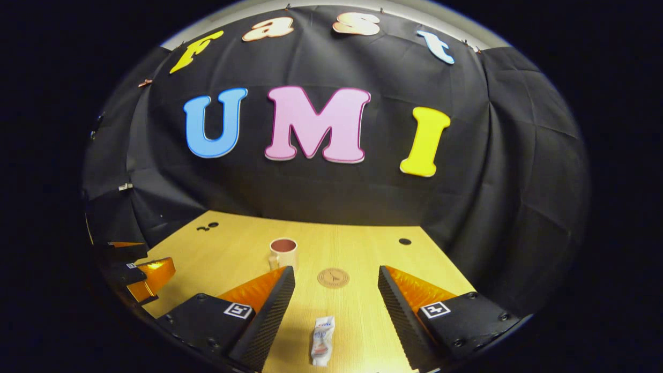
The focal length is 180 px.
### what is distance of point [372, 117] to the camera
Answer in meters. Roughly is fine. Use a full sentence.
The distance between the camera and point [372, 117] comes out to 0.56 m.

### what is distance of point [212, 177] to the camera
Answer in meters. Roughly is fine. Use a full sentence.
The distance between the camera and point [212, 177] comes out to 0.62 m.

### what is distance of point [192, 143] to the camera
Answer in meters. Roughly is fine. Use a full sentence.
The distance between the camera and point [192, 143] comes out to 0.53 m.

### what is distance of point [316, 313] to the camera
Answer in meters. Roughly is fine. Use a full sentence.
The distance between the camera and point [316, 313] comes out to 0.29 m.

### what is distance of point [386, 181] to the camera
Answer in meters. Roughly is fine. Use a full sentence.
The distance between the camera and point [386, 181] comes out to 0.65 m.

### what is distance of point [433, 228] to the camera
Answer in meters. Roughly is fine. Use a full sentence.
The distance between the camera and point [433, 228] comes out to 0.73 m.

### camera to point [220, 202] distance pls
Answer in meters. Roughly is fine. Tell me briefly.
Point [220, 202] sits 0.68 m from the camera.

### Using depth, how far is point [220, 202] from point [316, 313], in meters? Roughly is fine. Use a full sentence.
A straight line from point [220, 202] to point [316, 313] would be 0.67 m long.

